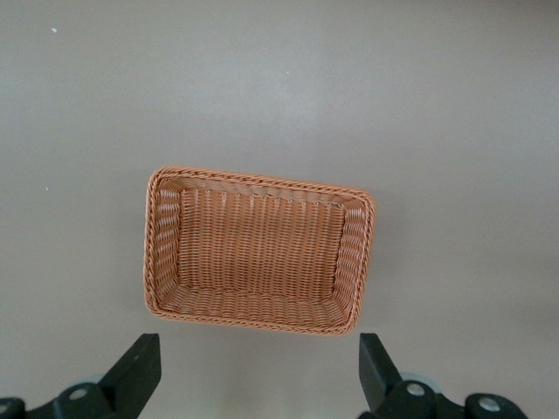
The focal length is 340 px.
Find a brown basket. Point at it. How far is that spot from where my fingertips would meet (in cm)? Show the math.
Where the fingertips would meet: pixel (260, 341), depth ≈ 16.4 cm
Brown basket: pixel (249, 250), depth ≈ 57.6 cm
Forward = object depth - fingertip depth = 57.6 - 16.4 = 41.2 cm
Right of the fingertips ≈ -4.5 cm
Down from the fingertips ≈ 0.2 cm
Distance = sqrt(forward^2 + right^2 + down^2) = sqrt(41.2^2 + (-4.5)^2 + 0.2^2) = 41.4 cm
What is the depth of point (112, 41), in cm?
50.9
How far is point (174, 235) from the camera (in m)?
0.55
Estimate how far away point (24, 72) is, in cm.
51.4
